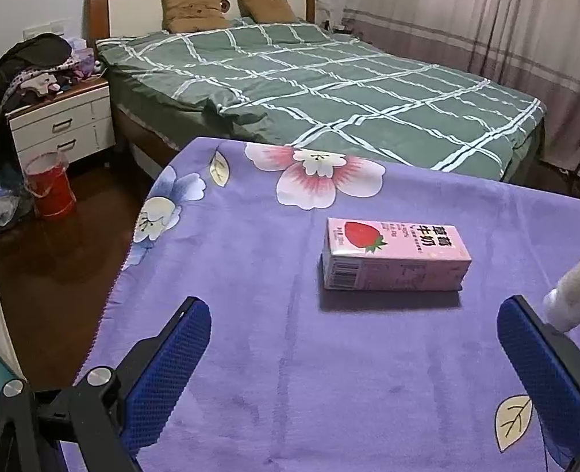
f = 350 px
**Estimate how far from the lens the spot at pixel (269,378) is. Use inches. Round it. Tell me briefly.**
The spot at pixel (269,378) is at a depth of 9 in.

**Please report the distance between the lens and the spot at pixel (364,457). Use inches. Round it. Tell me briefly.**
In this image, the depth of the spot at pixel (364,457) is roughly 7 in.

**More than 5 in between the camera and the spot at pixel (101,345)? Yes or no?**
yes

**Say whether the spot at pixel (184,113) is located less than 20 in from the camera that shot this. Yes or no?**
no

